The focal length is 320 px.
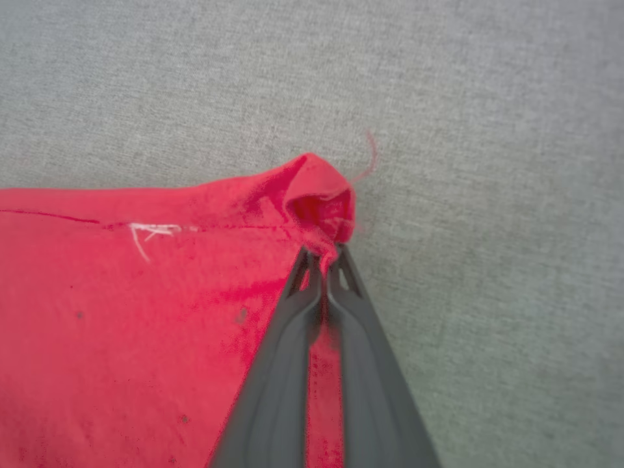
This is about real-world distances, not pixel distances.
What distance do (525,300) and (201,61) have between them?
18.1 cm

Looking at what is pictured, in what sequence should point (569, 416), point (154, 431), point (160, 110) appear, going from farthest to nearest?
point (160, 110), point (154, 431), point (569, 416)

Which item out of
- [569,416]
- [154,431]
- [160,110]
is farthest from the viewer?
[160,110]

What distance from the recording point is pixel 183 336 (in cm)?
13.8

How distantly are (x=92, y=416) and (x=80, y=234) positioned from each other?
0.271 ft

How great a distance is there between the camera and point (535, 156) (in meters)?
0.122

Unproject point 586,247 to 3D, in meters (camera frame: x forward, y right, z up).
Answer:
(0.114, 0.103, -0.005)

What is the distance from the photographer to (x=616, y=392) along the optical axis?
0.346 feet

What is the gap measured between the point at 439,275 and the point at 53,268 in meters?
0.177

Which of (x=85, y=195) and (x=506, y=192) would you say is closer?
(x=506, y=192)

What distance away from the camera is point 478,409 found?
0.113 meters

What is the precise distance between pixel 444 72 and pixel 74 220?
0.186m

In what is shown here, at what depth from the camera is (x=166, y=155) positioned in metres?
0.153

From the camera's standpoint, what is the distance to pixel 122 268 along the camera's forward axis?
147 mm

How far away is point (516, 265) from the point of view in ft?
0.384

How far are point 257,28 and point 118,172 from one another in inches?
3.92

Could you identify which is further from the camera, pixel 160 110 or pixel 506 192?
pixel 160 110

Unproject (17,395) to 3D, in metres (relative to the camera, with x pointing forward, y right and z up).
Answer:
(0.146, -0.138, -0.076)

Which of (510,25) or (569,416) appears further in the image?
(510,25)

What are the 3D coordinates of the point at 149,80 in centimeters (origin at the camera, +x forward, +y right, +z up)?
(16.3, -8.3, 7.9)

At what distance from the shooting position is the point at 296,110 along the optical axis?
14.3 cm

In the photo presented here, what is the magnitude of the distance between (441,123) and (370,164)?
0.034 meters

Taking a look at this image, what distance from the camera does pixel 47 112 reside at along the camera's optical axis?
0.567ft
